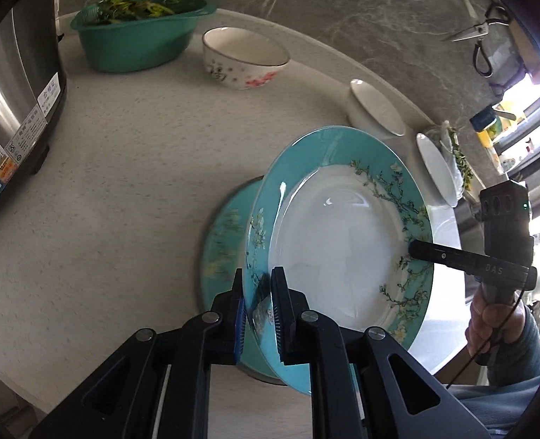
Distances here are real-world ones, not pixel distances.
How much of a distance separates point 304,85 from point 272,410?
39.7cm

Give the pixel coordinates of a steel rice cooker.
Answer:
[17, 99]

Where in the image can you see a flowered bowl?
[243,61]

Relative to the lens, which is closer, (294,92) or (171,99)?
(171,99)

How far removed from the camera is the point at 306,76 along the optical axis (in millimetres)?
302

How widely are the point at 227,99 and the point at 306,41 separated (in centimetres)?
21.2

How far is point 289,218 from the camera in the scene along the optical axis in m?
0.157

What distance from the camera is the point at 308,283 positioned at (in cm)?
15.3

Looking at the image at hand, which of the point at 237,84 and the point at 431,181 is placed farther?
the point at 431,181

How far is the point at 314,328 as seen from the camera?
2.70 inches

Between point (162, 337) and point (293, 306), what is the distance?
0.055m

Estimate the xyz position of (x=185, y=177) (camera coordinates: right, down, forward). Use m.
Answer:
(-0.069, -0.034, 0.167)

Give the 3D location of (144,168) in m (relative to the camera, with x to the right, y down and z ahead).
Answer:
(-0.103, -0.043, 0.155)

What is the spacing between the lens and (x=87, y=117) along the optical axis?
0.145 m

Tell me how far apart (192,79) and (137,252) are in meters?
0.206

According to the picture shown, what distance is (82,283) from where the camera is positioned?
0.351ft

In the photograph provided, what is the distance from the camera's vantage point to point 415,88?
33.1 centimetres

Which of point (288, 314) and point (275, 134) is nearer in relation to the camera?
point (288, 314)

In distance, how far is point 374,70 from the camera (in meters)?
0.315
